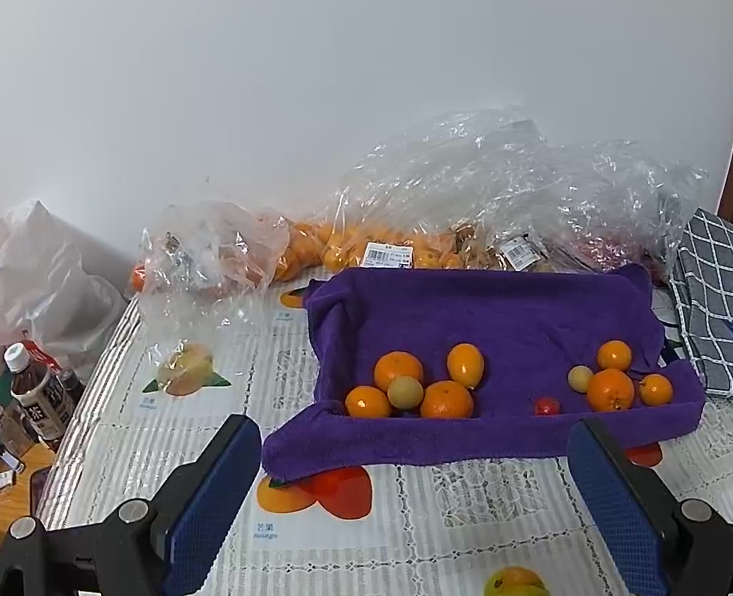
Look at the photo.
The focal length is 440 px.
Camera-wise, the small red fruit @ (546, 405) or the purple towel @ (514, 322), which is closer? The small red fruit is nearer the lens.
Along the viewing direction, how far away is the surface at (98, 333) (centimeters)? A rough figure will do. It's 53cm away.
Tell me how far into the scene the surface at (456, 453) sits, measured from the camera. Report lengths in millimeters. About 304mm.
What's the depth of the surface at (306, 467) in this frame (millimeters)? It's 302mm away.
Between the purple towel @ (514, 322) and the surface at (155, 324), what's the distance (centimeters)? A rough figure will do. Looks like 36cm.
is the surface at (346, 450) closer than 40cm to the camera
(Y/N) Y
